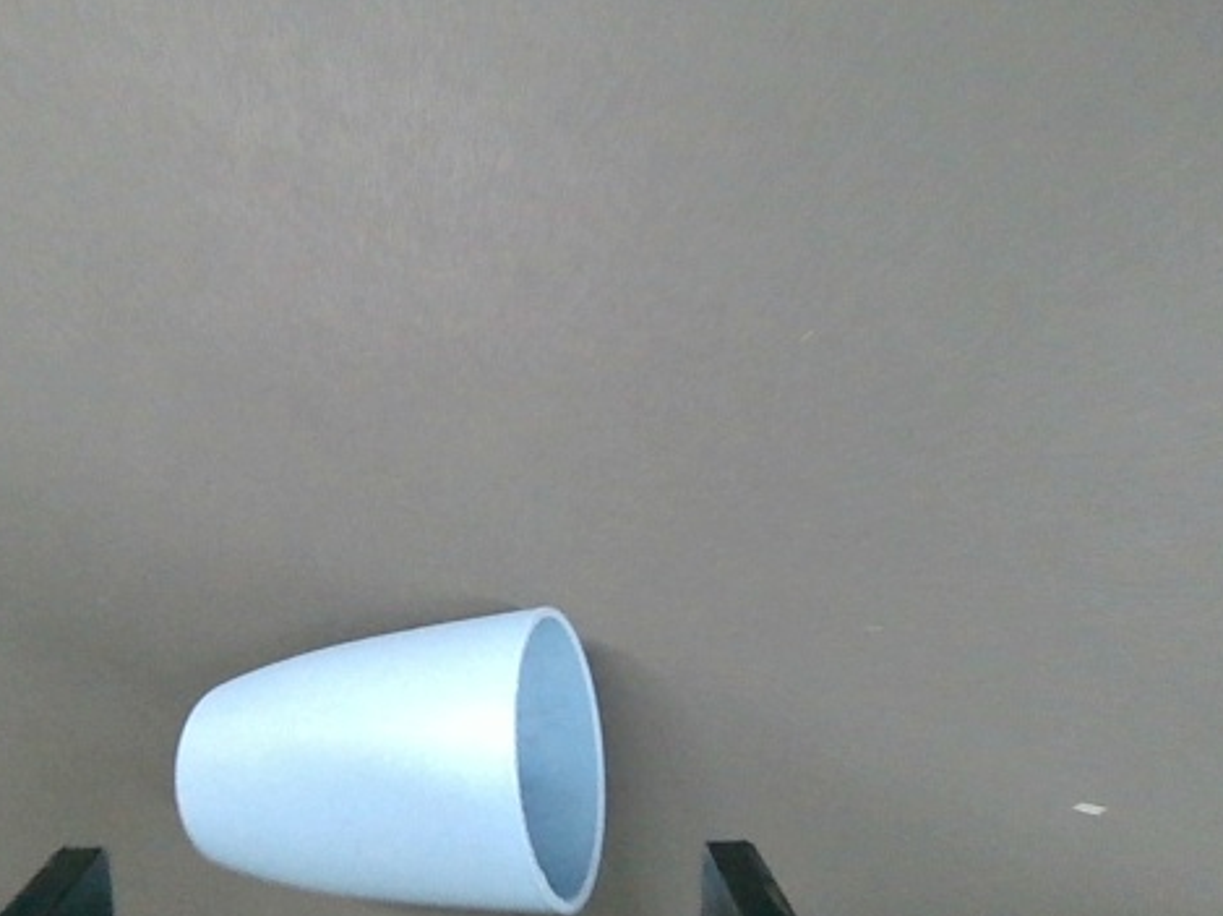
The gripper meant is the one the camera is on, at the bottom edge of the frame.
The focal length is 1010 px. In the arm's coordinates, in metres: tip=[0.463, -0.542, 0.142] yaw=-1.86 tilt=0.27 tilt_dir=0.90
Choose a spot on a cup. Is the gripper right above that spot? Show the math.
Cup: at (418, 765)
Spot straight below the gripper: (507, 800)
Gap right in the picture: about -0.022 m
Gap up in the picture: about 0.007 m
Picture right, in the arm's axes = (cos(yaw), sin(yaw)) = (cos(-1.86), sin(-1.86)) = (-0.285, -0.958)
Picture up, in the arm's axes = (-sin(yaw), cos(yaw)) = (0.958, -0.285)
Move = gap right * picture right + gap up * picture up = -0.022 * (-0.285, -0.958) + 0.007 * (0.958, -0.285) = (0.013, 0.019) m
Target = tip + move = (0.463, -0.542) + (0.013, 0.019) = (0.476, -0.523) m
Length of the move = sqrt(0.013^2 + 0.019^2) = 0.023 m
Lined up (within 0.02 m)? 0.023 >= 0.02, so no
